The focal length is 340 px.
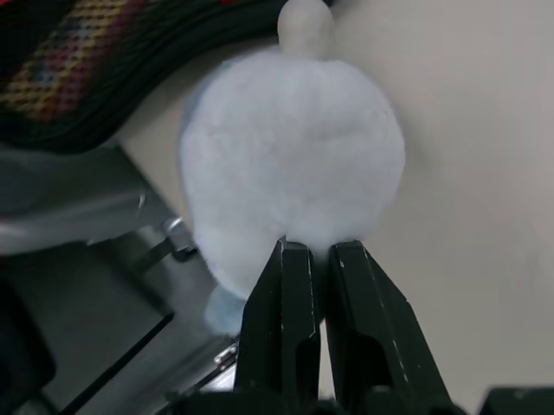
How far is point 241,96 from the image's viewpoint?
0.309ft

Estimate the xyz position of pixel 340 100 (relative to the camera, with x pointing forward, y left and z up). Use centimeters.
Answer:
(9.0, -1.8, 2.8)

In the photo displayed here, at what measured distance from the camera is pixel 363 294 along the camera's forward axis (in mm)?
69

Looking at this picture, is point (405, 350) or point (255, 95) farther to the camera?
point (255, 95)

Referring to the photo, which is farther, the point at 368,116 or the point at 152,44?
the point at 152,44

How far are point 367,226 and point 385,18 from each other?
13.9cm

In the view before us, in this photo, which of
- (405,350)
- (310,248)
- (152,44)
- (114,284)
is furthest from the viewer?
(114,284)

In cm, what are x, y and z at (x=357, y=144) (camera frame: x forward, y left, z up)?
(8.8, -2.2, 1.6)

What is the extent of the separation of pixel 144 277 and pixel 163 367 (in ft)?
0.752

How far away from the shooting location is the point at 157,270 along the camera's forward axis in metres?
0.861

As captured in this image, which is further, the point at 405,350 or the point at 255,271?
the point at 255,271

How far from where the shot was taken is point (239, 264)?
0.097 meters

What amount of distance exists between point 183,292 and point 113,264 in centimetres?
18.6

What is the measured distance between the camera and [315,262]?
0.085 metres

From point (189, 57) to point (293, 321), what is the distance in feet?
0.437

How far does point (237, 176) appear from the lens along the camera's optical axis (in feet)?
0.305

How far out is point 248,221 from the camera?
0.094m

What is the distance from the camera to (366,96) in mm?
94

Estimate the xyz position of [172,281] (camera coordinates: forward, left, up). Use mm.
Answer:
(863, 252, -189)

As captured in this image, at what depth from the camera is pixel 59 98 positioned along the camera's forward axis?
14.9 centimetres

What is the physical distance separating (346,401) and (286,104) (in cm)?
7.0

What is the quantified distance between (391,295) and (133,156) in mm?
139

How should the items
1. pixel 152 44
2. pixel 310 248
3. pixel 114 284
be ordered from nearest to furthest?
pixel 310 248 → pixel 152 44 → pixel 114 284
